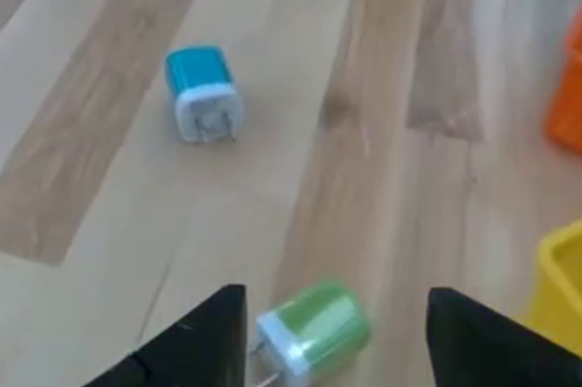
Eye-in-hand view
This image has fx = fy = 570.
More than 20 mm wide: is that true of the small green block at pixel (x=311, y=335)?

yes

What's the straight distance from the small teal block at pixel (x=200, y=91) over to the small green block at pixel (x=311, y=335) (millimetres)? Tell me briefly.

Around 120 mm.

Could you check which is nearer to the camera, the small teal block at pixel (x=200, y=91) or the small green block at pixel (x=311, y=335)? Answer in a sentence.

The small green block is the nearer one.

